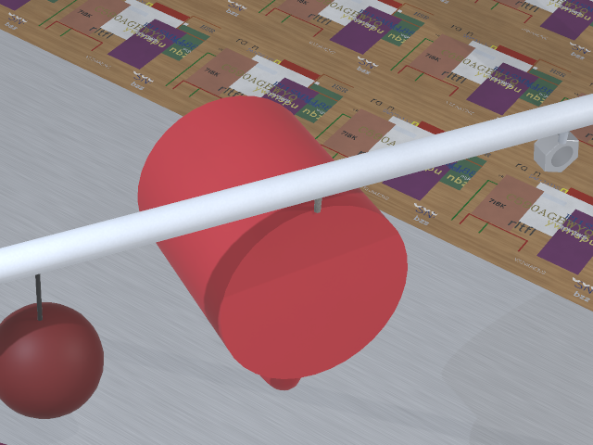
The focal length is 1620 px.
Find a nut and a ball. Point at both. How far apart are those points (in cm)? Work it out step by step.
Nut: at (555, 152), depth: about 66.4 cm
Ball: at (48, 361), depth: about 57.3 cm
Gap in the image plane: about 20.9 cm
Depth gap = 66.4 - 57.3 = 9.1 cm
Distance = sqrt(gap in the image plane^2 + depth gap^2) = sqrt(20.9^2 + 9.1^2) = 22.8 cm
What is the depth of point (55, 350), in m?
0.575
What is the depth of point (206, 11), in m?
2.619
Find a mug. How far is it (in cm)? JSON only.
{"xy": [280, 260], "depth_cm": 61.5}
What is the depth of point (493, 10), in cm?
267.6
